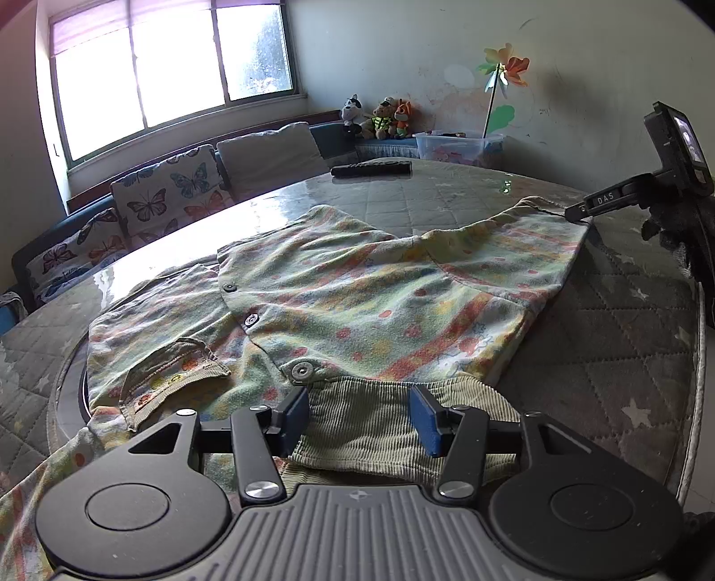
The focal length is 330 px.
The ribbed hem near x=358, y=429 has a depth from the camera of 0.156 m.
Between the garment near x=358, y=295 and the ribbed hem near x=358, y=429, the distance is 0.128 m.
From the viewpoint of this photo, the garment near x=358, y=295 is 0.261 m away.
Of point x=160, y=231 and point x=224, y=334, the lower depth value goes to point x=224, y=334.
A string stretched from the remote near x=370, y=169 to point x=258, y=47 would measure 2.690 m.
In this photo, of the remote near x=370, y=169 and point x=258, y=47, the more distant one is point x=258, y=47.
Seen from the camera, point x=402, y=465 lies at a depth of 0.129 m.
